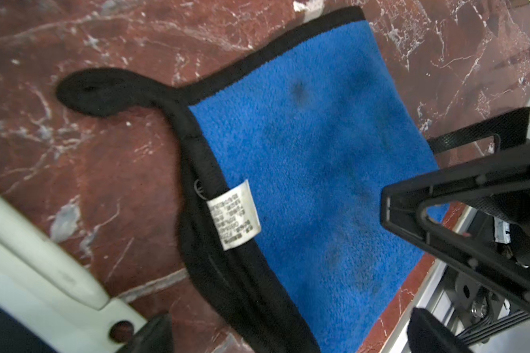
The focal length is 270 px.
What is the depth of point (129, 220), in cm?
10.7
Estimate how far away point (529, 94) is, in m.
0.328
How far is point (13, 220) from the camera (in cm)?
8.7
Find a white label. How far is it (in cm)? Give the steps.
Position in the image: (232, 207)
Opposite edges: (227, 192), (245, 242)
Apparent span = sqrt((245 - 227)^2 + (242 - 192)^2) = 53 px
Real span: about 2.1 cm
Depth = focal length * real span / apparent span = 270 * 2.1 / 53 = 10.7 cm
